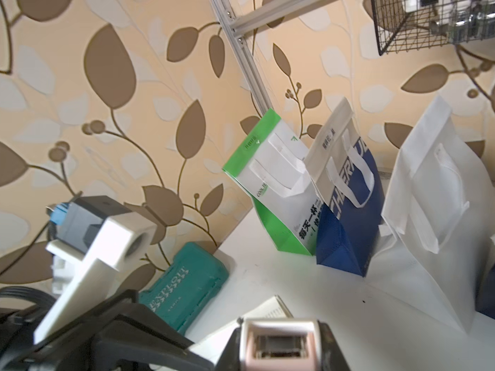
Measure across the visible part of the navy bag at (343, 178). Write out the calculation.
True size ≈ 30.0 cm
Endpoints: (335, 108), (355, 273)
Apparent size = √((355 − 335)² + (273 − 108)²) = 166 px
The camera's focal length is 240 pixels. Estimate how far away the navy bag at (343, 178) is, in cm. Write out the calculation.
Distance from the camera = focal length × true size / apparent size = 240 × 30.0 / 166 = 43.4 cm
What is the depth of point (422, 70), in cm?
46.1
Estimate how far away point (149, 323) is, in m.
0.187
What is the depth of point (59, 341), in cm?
14.8
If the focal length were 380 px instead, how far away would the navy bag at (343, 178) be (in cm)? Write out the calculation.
Distance from the camera = focal length × true size / apparent size = 380 × 30.0 / 166 = 68.7 cm
